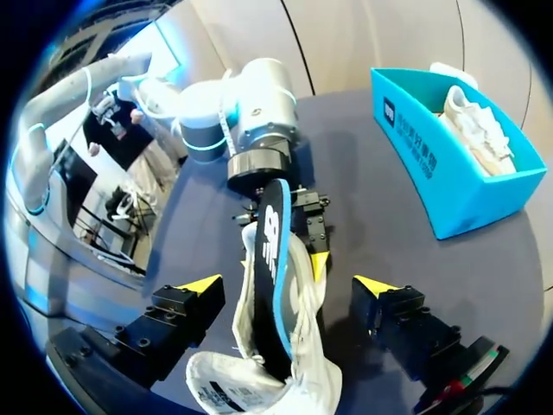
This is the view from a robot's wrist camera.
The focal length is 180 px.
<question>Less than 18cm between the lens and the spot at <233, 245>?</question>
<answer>No</answer>
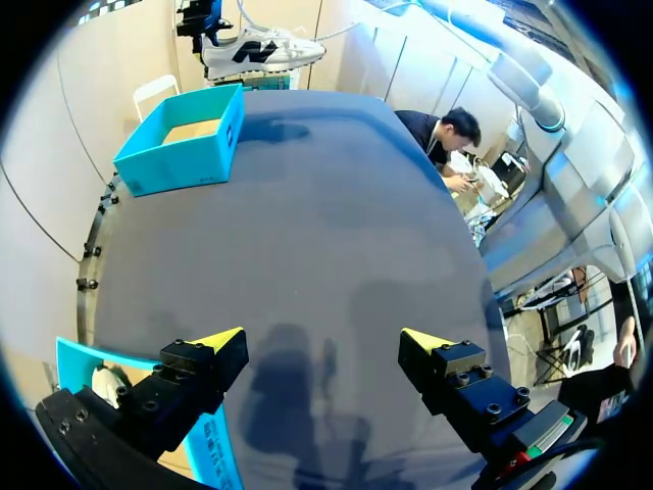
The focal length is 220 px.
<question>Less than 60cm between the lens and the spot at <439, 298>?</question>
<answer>Yes</answer>
